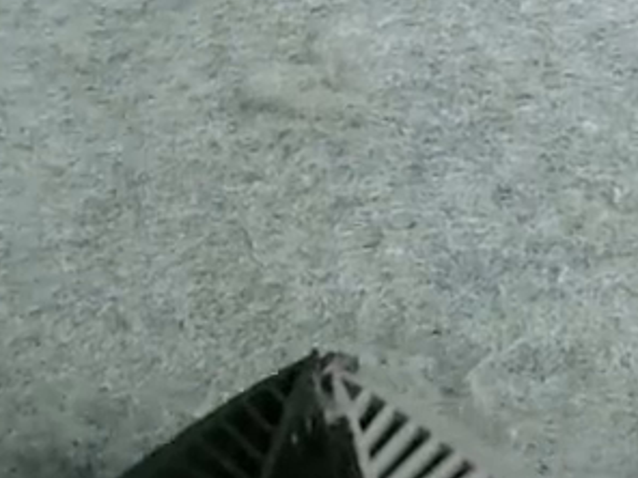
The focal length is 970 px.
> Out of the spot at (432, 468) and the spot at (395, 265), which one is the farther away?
spot at (395, 265)
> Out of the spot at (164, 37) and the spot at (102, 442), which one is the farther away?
spot at (164, 37)
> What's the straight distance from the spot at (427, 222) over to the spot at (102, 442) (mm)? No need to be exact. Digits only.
100
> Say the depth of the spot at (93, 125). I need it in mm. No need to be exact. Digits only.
297
